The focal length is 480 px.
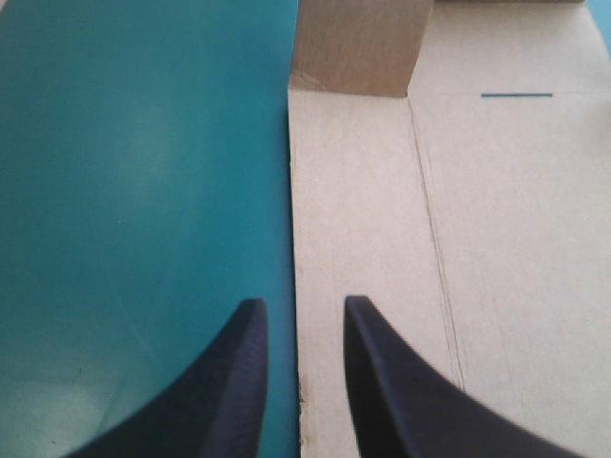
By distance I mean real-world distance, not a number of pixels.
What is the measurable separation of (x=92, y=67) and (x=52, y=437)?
26.6 cm

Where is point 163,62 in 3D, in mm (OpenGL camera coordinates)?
(-114, 134, -378)

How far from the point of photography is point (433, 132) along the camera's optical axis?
0.362 m

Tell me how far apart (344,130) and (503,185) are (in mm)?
122

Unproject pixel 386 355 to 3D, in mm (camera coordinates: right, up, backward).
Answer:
(15, -23, -88)

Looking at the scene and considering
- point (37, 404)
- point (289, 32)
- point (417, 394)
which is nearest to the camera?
point (417, 394)

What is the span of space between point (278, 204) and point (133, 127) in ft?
0.415

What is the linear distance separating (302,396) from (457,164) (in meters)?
0.196

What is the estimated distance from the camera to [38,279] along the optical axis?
12.27 inches

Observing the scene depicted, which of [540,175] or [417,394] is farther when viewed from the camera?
[540,175]

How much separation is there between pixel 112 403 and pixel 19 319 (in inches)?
3.20

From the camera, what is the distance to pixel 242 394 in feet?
0.274

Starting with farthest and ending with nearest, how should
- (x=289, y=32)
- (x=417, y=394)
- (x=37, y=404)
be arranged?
(x=289, y=32) > (x=37, y=404) > (x=417, y=394)

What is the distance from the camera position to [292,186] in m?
0.340

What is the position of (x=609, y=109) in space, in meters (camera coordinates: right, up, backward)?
(0.237, 0.093, -0.375)

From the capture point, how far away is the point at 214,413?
7.2cm

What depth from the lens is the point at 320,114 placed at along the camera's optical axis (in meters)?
0.364

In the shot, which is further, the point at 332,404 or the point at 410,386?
the point at 332,404

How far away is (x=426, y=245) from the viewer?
32.8 centimetres

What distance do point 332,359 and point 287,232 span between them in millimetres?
89

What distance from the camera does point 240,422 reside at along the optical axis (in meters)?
0.082

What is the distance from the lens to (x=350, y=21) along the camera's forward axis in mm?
333
